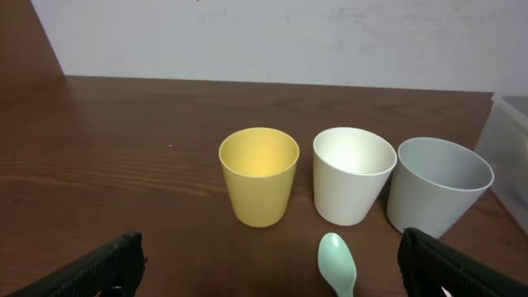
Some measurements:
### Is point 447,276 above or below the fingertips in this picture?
Below.

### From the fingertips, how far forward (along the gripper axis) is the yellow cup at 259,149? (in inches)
About 7.6 inches.

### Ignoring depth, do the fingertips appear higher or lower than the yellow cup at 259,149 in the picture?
Lower.

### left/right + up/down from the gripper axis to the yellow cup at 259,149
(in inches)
Left 0.3 inches; down 2.3 inches.

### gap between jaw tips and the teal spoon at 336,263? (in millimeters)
About 172 millimeters.

